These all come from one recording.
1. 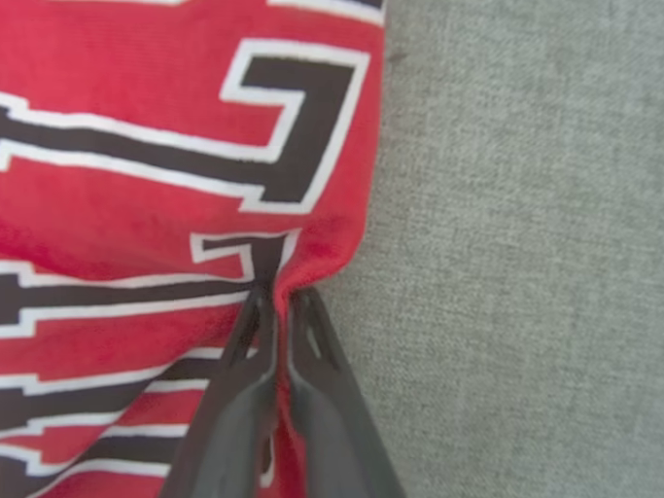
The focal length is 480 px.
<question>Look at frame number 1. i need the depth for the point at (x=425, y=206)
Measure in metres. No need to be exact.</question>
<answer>about 0.09 meters</answer>
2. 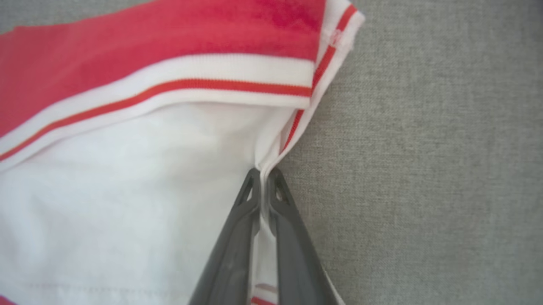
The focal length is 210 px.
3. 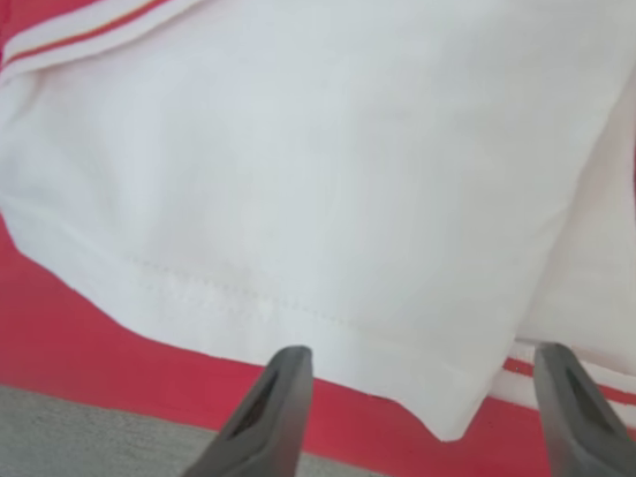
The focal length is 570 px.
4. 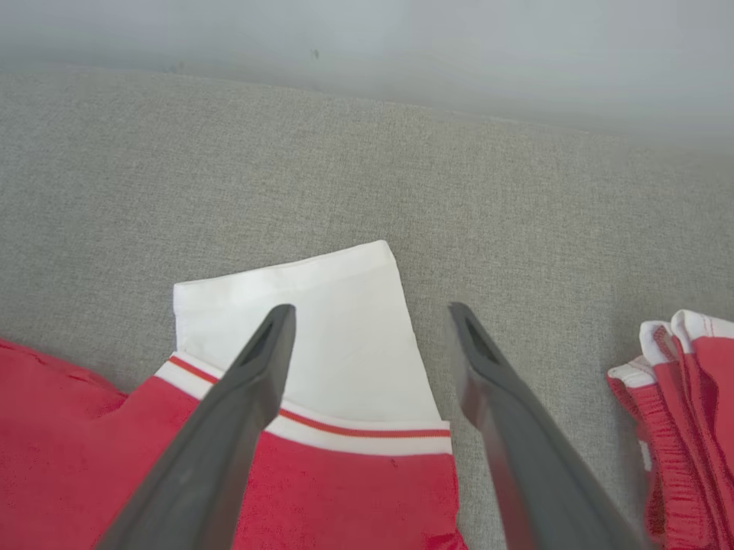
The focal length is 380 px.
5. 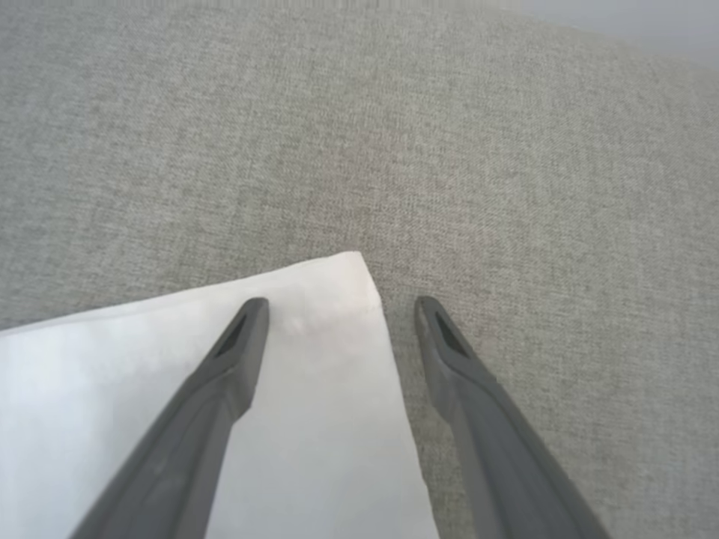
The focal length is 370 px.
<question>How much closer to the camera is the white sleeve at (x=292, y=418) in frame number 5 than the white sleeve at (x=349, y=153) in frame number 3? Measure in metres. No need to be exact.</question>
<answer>0.03 meters</answer>
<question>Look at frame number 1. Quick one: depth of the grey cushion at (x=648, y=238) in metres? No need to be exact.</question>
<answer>about 0.10 meters</answer>
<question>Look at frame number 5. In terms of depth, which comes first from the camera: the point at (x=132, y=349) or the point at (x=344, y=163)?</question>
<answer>the point at (x=132, y=349)</answer>
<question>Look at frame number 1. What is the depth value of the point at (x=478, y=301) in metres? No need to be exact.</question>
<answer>about 0.10 meters</answer>
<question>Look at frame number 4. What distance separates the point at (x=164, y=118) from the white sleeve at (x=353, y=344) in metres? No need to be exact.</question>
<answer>about 0.22 meters</answer>
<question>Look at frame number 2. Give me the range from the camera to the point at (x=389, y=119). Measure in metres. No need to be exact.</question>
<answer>about 0.09 meters</answer>
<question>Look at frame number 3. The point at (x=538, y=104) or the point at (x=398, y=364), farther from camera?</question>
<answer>the point at (x=398, y=364)</answer>
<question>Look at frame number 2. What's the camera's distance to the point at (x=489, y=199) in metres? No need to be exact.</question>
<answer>about 0.09 meters</answer>
